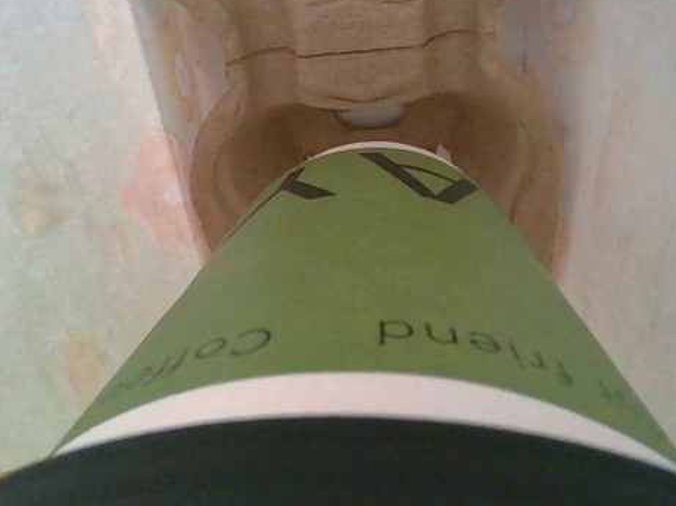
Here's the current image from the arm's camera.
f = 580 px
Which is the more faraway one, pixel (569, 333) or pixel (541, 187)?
pixel (541, 187)
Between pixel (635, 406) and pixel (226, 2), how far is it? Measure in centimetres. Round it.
14
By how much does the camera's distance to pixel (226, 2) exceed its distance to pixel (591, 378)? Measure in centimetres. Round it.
9
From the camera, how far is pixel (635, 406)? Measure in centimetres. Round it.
7
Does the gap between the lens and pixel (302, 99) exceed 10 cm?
yes
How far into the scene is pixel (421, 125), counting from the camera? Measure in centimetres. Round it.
19
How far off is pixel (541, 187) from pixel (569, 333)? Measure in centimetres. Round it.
13
